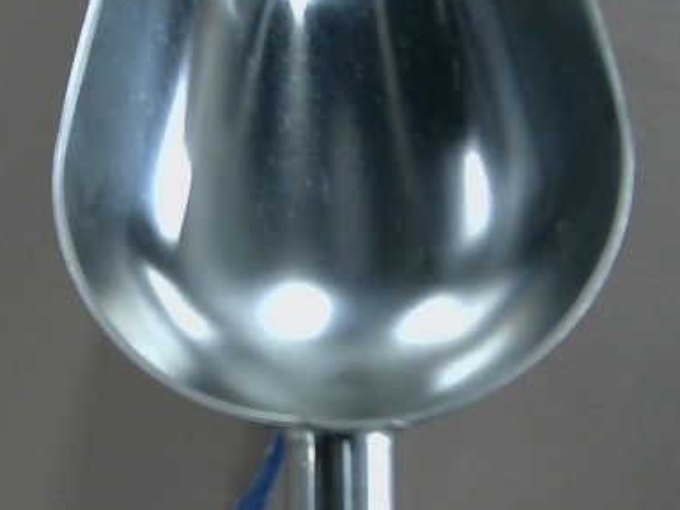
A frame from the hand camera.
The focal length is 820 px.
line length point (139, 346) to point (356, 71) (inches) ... 3.0
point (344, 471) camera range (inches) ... 4.4
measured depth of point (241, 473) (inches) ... 10.1
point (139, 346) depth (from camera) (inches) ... 5.6
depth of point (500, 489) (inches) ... 9.7
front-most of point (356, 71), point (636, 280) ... point (356, 71)
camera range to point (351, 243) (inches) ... 6.5
